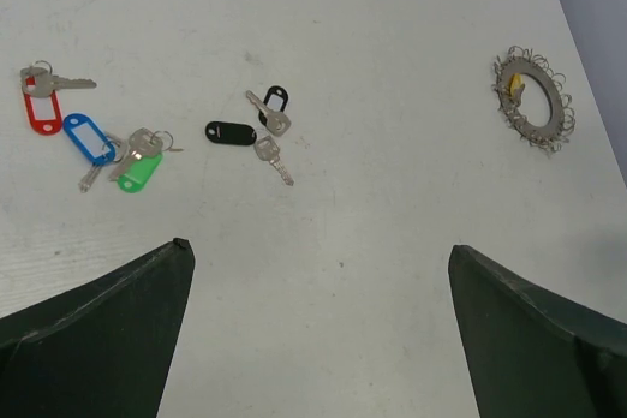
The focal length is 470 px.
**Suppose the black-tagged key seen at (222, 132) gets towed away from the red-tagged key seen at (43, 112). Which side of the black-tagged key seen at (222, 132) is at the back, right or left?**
left

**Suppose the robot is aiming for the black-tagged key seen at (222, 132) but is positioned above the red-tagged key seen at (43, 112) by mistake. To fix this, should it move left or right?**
right

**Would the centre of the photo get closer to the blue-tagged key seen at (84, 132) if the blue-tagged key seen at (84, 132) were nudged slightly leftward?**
no

